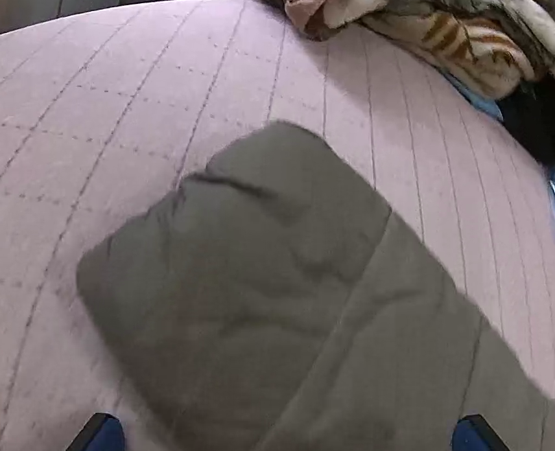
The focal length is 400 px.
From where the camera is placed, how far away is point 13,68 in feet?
0.52

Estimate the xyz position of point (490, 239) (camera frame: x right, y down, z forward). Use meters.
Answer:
(0.151, 0.005, 0.254)

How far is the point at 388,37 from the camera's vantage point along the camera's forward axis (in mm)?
346

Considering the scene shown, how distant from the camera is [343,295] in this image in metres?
0.13

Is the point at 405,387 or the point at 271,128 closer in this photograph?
the point at 405,387

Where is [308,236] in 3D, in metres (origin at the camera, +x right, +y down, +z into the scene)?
(0.011, 0.004, 0.135)

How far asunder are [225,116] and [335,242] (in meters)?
0.10

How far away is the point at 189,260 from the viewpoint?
10.8 centimetres

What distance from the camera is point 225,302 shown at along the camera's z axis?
0.11m

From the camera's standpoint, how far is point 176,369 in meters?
0.10

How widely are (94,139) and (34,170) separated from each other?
0.03m

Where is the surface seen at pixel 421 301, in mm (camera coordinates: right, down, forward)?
(58, 29, 151)

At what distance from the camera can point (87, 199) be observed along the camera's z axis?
139 mm

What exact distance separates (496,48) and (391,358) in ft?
1.06

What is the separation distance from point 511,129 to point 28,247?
0.45 meters

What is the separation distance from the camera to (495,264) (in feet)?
0.80

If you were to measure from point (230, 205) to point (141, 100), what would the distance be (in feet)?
0.31

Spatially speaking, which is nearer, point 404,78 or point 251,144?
point 251,144

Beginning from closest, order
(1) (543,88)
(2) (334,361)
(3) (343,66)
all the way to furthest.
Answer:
(2) (334,361) → (3) (343,66) → (1) (543,88)

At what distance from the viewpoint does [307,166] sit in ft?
0.50

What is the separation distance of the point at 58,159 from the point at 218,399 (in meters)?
0.12

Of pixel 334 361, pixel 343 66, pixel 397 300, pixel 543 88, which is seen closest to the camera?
pixel 334 361

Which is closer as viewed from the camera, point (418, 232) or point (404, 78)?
point (418, 232)
